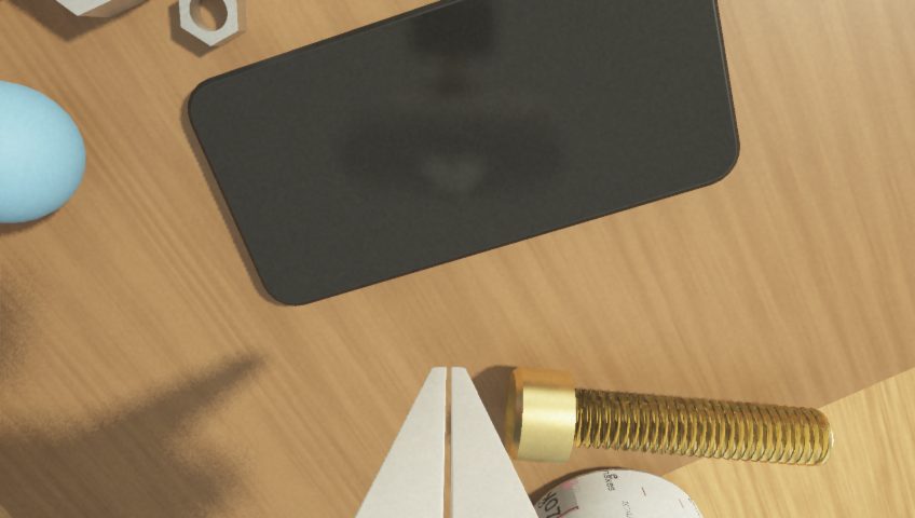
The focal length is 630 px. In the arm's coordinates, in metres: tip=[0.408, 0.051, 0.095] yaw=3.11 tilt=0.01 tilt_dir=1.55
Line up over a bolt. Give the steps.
Bolt: at (654, 424)
Where the gripper would land: (450, 254)
Offset right in the picture ≈ 0.068 m
Offset up in the picture ≈ -0.054 m
Picture right, in the arm's axes = (cos(yaw), sin(yaw)) = (cos(3.11), sin(3.11)) = (-1.000, 0.032)
Picture up, in the arm's axes = (-sin(yaw), cos(yaw)) = (-0.032, -1.000)
Move = offset right * picture right + offset up * picture up = 0.068 * (-1.000, 0.032) + (-0.054) * (-0.032, -1.000) = (-0.066, 0.056) m
Target = tip + move = (0.408, 0.051) + (-0.066, 0.056) = (0.342, 0.107) m
Distance to move = sqrt((-0.066)^2 + 0.056^2) = 0.087 m
Already lined up (within 0.02 m)? 0.087 >= 0.02, so no
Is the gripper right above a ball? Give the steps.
Ball: at (36, 154)
Where the gripper would land: (450, 254)
Offset right in the picture ≈ -0.110 m
Offset up in the picture ≈ 0.035 m
Picture right, in the arm's axes = (cos(yaw), sin(yaw)) = (cos(3.11), sin(3.11)) = (-1.000, 0.032)
Picture up, in the arm's axes = (-sin(yaw), cos(yaw)) = (-0.032, -1.000)
Move = offset right * picture right + offset up * picture up = -0.110 * (-1.000, 0.032) + 0.035 * (-0.032, -1.000) = (0.109, -0.039) m
Target = tip + move = (0.408, 0.051) + (0.109, -0.039) = (0.517, 0.012) m
Distance to move = sqrt(0.109^2 + (-0.039)^2) = 0.116 m
Lined up (within 0.02 m)? 0.116 >= 0.02, so no
